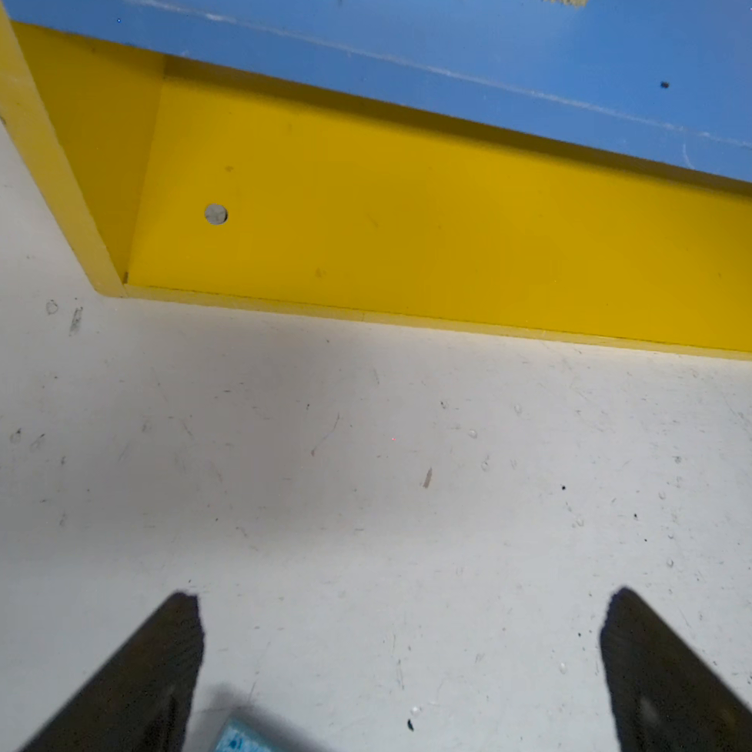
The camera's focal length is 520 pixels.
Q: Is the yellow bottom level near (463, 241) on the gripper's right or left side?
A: Going by the photo, right.
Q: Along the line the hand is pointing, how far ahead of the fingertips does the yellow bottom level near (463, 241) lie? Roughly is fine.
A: Around 19 centimeters to go.
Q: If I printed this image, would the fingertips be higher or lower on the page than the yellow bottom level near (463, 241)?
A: In the image, the fingertips appear lower than the yellow bottom level near (463, 241).
